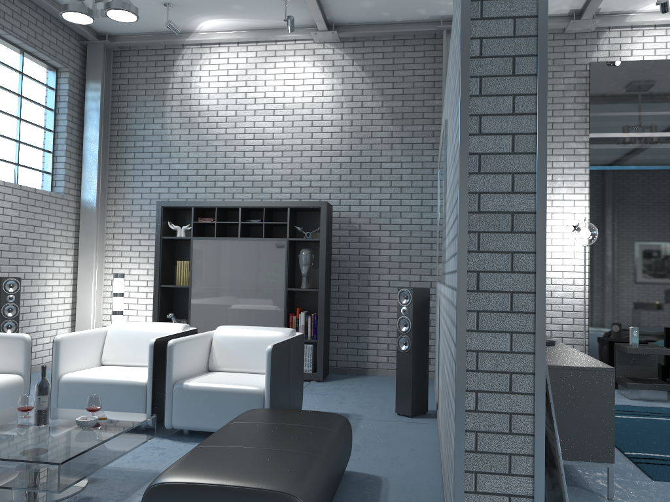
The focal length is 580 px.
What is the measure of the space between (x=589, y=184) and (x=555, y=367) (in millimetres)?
3744

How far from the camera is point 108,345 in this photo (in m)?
4.69

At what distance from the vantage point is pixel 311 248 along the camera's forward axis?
6.57 meters

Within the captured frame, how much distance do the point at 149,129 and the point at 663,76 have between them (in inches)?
231

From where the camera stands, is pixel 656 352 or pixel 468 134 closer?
pixel 468 134

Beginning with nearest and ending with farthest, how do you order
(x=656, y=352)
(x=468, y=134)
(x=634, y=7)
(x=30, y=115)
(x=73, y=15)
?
(x=468, y=134) → (x=73, y=15) → (x=656, y=352) → (x=634, y=7) → (x=30, y=115)

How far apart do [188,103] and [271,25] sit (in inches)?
54.9

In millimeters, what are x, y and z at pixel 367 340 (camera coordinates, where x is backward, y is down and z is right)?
(-6646, 1023, 371)

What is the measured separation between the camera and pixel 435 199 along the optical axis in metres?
6.60

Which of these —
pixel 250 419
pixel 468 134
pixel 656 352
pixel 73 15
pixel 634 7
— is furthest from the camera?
pixel 634 7

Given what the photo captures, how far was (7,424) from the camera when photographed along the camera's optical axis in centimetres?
308

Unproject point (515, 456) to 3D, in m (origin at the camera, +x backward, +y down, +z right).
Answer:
(-2.06, 0.73, 0.64)

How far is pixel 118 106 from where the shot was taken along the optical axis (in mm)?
7257

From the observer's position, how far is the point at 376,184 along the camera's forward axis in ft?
22.0

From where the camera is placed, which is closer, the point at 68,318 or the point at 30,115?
the point at 30,115

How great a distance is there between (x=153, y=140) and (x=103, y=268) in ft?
5.54

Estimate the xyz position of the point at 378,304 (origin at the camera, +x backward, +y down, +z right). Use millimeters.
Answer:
(-6644, 618, 498)

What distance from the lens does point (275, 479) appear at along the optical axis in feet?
7.34

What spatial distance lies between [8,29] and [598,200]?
6327mm

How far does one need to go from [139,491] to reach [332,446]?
106 centimetres

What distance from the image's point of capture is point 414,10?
6.23 meters

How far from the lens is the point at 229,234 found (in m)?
6.72
